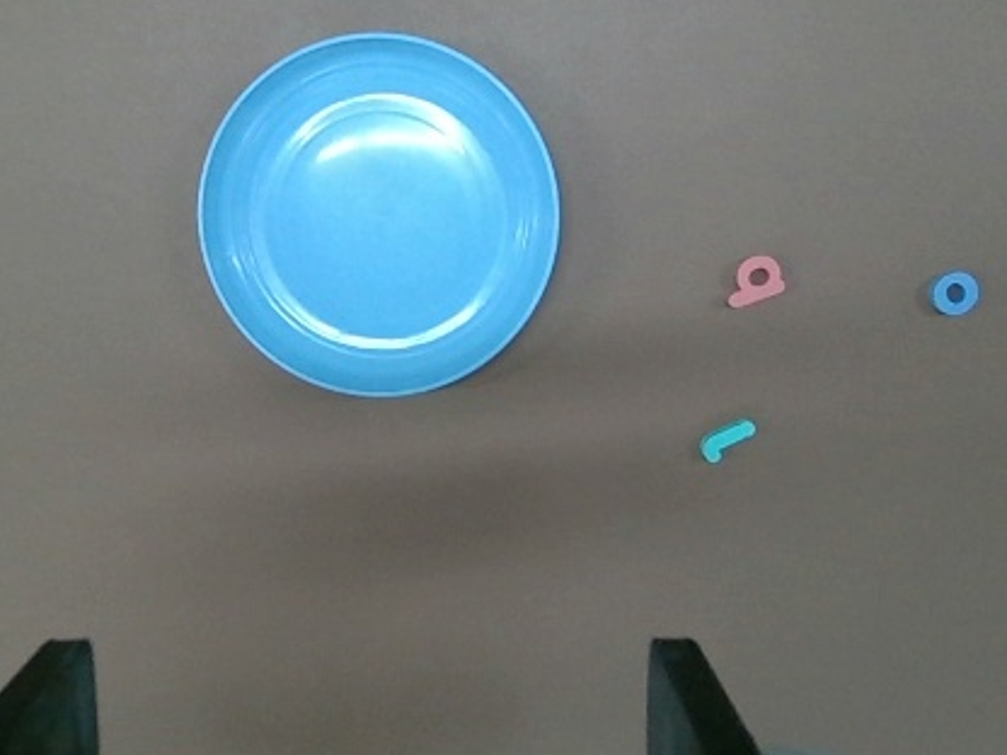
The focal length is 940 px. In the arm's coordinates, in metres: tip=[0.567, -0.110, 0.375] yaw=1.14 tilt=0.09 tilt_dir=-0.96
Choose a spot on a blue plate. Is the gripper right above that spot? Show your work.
Blue plate: at (381, 199)
Spot straight below the gripper: (446, 303)
Gap right in the image ≈ -0.035 m
Gap up in the image ≈ 0.060 m
Image right, in the arm's axes = (cos(yaw), sin(yaw)) = (cos(1.14), sin(1.14)) = (0.418, 0.909)
Image up, in the arm's axes = (-sin(yaw), cos(yaw)) = (-0.909, 0.418)
Move = gap right × image right + gap up × image up = -0.035 × (0.418, 0.909) + 0.060 × (-0.909, 0.418) = (-0.069, -0.007) m
Goal = tip + move = (0.567, -0.110) + (-0.069, -0.007) = (0.498, -0.117) m
Length of the move = √((-0.069)² + (-0.007)²) = 0.069 m
Lined up (within 0.02 m)? 0.069 ≥ 0.02, so no
